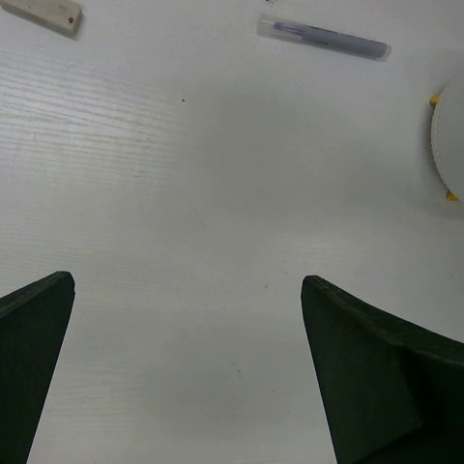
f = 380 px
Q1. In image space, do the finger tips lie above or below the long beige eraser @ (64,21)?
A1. Below

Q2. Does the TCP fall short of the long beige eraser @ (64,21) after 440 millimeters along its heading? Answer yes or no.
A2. No

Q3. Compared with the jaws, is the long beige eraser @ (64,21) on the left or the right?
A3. left

